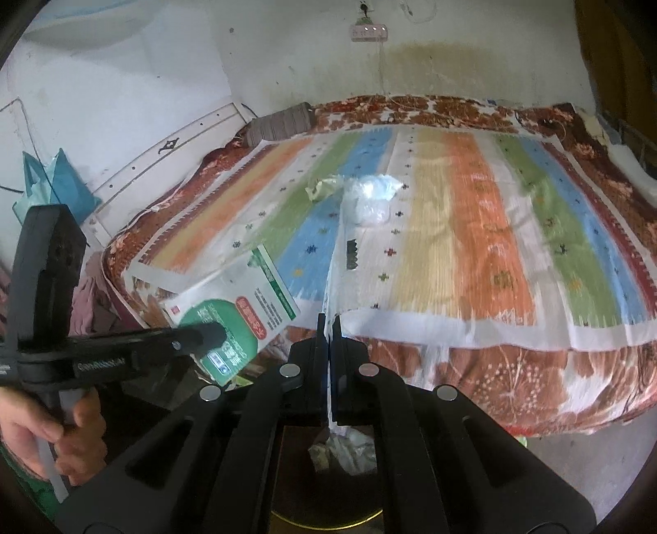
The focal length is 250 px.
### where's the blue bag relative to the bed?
The blue bag is hanging by the wall to the left of the bed.

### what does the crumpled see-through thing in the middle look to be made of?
thin clear plastic

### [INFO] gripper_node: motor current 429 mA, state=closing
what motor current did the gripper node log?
429 mA

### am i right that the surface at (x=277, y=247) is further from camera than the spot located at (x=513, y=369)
Yes

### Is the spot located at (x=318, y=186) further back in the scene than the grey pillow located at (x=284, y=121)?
No

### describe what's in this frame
A hand-held black gripper is in front of a bed with a colorful striped cover, with a green and white packet and some clear plastic in view and a blue bag by the wall.

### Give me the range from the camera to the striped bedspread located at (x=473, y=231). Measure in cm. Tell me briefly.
Close to 40.0 centimetres.

